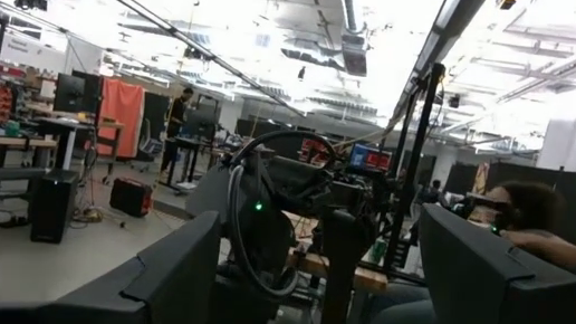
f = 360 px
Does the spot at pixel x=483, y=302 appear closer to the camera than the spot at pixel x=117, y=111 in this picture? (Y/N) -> Y
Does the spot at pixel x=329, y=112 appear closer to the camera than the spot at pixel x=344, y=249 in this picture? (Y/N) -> N
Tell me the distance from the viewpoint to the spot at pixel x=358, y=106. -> 5.63 m
